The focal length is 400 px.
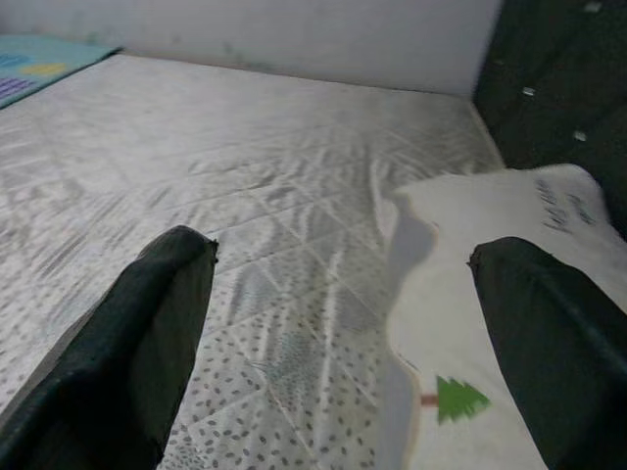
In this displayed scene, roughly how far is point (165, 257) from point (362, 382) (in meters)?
0.446

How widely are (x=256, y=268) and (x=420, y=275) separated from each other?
0.845ft

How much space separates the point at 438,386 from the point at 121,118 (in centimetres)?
94.7

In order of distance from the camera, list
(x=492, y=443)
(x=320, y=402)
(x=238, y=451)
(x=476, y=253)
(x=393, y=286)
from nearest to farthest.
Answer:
(x=476, y=253) < (x=492, y=443) < (x=238, y=451) < (x=320, y=402) < (x=393, y=286)

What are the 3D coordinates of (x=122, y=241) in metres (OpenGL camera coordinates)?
(-0.299, -0.015, -0.632)

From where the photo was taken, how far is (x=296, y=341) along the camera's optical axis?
1.681 feet

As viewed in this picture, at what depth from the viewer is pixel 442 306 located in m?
0.407

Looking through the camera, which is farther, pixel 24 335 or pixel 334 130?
pixel 334 130

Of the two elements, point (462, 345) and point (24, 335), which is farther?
point (24, 335)

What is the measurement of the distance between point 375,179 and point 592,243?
17.92 inches

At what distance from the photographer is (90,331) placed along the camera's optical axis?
60mm

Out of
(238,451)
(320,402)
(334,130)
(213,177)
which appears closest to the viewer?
(238,451)

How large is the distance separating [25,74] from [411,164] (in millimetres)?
1105

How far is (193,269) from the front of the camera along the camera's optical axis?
82mm

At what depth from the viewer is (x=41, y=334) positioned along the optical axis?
0.489 meters

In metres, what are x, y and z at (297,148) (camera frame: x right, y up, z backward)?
(-0.036, 0.191, -0.926)

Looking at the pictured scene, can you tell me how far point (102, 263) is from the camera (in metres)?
0.590

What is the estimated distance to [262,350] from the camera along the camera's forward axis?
1.630 ft

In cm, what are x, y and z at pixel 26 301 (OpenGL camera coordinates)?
(-37.4, -9.1, -52.7)

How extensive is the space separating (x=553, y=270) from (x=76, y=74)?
1.419 m

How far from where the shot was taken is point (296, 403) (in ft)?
1.470

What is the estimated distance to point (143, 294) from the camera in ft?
0.221

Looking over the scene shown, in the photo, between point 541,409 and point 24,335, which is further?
point 24,335
